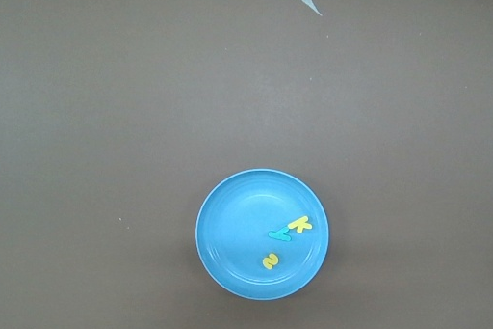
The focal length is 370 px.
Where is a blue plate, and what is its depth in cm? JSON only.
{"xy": [247, 211], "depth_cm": 56.9}
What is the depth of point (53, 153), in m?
0.568
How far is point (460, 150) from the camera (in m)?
0.560
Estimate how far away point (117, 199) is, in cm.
57.5
